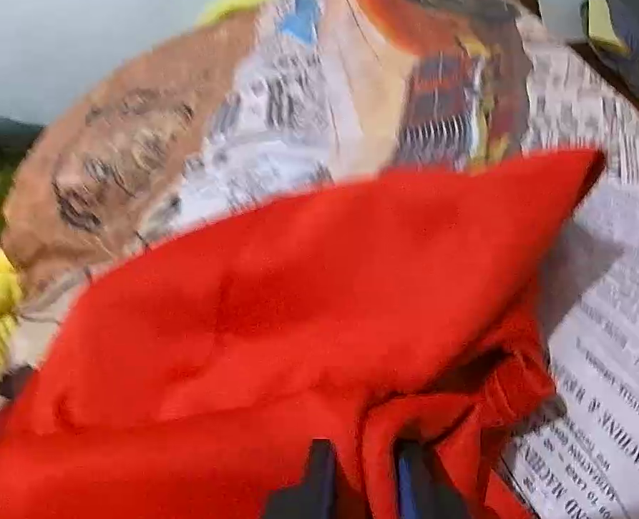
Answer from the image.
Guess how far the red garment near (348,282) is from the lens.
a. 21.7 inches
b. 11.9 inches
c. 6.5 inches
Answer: c
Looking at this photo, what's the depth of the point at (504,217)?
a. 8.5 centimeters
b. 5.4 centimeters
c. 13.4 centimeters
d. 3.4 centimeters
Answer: c
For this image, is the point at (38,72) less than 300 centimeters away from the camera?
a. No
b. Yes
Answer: b
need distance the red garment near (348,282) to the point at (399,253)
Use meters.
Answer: 0.022 meters
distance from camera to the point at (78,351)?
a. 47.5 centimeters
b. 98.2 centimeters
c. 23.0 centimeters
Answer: c
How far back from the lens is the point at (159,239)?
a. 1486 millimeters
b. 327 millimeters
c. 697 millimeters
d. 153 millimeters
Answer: b
